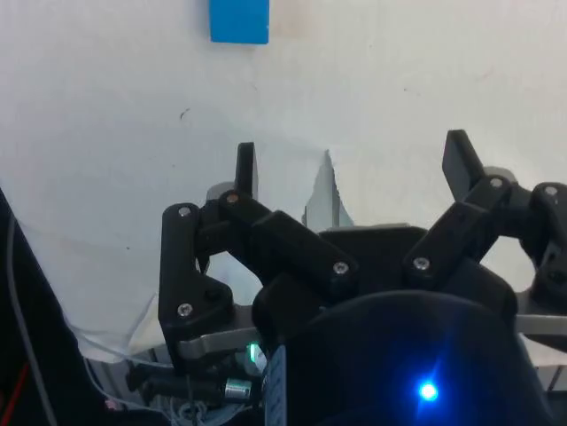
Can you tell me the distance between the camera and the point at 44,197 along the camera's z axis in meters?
0.63

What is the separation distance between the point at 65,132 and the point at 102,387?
488mm

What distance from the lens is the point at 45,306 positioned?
0.77 meters

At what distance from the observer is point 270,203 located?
24.97 inches

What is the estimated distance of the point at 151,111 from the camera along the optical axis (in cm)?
55.4

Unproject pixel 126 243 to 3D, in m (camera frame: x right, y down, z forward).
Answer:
(-0.200, 0.026, 0.678)

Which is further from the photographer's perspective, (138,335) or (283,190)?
(138,335)

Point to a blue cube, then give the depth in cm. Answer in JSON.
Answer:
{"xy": [239, 19], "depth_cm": 44.0}

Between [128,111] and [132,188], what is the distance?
0.10 meters

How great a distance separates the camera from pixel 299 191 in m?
0.62

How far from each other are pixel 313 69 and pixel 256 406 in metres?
0.54

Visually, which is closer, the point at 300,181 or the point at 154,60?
the point at 154,60

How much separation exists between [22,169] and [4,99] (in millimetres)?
86

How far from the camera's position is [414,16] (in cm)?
49.1

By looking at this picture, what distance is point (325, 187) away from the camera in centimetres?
61.9

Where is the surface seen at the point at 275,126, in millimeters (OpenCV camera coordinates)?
(-11, -101, 565)

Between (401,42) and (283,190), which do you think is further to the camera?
(283,190)

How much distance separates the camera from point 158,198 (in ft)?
2.06
